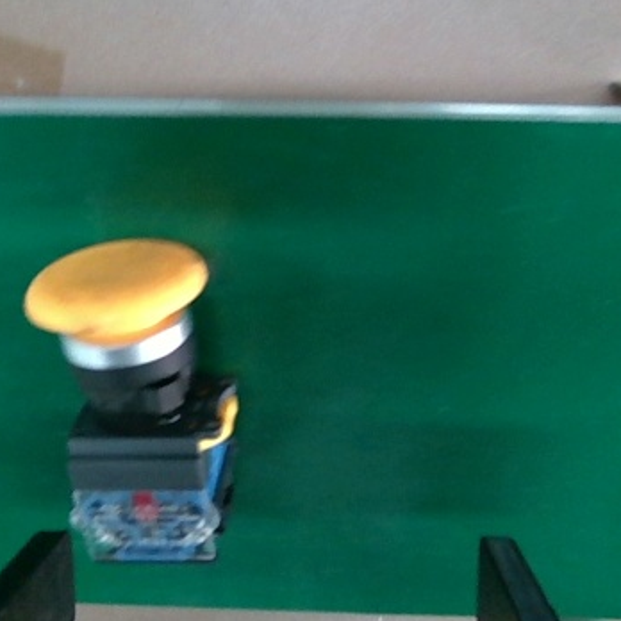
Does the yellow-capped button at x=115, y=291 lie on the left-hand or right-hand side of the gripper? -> Left.
